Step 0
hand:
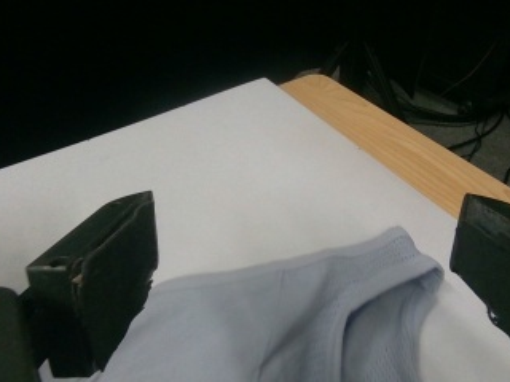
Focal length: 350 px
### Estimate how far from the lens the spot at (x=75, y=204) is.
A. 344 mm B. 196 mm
A

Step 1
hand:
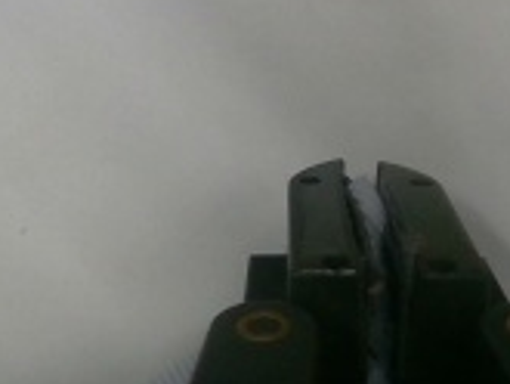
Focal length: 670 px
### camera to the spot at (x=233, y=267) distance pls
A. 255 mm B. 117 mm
B

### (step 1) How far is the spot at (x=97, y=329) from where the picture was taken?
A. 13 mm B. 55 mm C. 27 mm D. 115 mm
D

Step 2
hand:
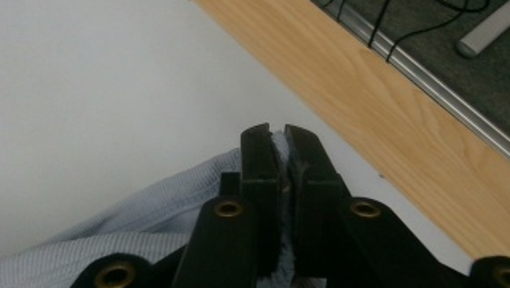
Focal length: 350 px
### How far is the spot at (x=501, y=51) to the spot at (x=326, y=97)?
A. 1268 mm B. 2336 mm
A

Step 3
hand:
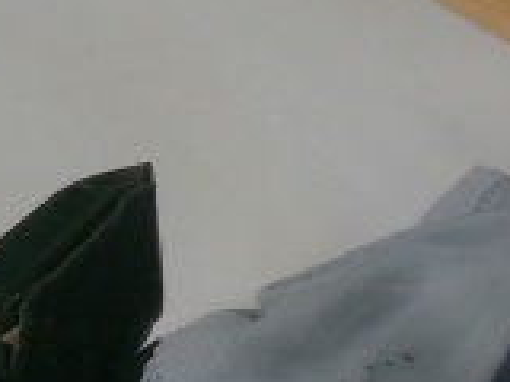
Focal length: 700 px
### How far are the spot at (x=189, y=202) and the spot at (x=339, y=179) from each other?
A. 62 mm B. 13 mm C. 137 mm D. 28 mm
A

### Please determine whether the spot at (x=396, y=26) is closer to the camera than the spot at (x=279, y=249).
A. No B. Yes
A

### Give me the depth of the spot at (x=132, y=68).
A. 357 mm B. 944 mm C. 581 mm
A

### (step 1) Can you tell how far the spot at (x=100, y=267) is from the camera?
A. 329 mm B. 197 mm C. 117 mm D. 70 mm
C

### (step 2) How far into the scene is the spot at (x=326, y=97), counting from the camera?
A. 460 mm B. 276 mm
B

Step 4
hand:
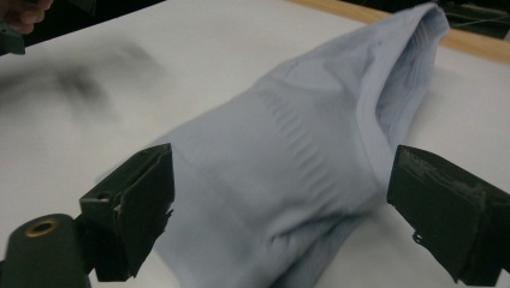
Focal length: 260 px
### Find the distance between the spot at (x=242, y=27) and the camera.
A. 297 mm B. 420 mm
B

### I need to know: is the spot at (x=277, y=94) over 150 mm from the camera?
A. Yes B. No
A

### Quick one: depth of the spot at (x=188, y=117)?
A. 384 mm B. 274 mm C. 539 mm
B

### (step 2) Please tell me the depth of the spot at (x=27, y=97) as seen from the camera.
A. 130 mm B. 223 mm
B

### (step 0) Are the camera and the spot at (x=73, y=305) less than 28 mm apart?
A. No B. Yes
A

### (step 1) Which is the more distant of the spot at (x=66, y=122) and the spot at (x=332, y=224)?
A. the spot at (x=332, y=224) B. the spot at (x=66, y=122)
B

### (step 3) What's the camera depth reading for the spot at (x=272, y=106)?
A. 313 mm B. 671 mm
A

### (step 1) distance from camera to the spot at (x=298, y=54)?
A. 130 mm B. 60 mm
A

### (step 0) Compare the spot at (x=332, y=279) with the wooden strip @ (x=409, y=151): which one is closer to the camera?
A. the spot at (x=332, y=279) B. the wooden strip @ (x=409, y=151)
A

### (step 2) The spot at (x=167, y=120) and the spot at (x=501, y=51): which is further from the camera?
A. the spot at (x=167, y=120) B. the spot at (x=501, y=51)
B

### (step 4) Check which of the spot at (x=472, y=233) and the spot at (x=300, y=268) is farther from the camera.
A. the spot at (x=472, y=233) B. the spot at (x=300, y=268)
B

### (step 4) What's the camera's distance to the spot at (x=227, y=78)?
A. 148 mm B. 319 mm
B

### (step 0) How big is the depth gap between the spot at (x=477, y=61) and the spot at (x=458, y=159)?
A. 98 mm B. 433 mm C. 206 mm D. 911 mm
D

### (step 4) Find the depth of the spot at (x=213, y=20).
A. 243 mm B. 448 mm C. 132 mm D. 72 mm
B

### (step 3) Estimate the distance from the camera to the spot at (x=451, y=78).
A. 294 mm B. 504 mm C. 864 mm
A

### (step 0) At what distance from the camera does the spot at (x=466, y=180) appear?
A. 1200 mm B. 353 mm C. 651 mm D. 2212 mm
B

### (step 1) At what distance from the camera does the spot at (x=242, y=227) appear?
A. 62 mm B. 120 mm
B

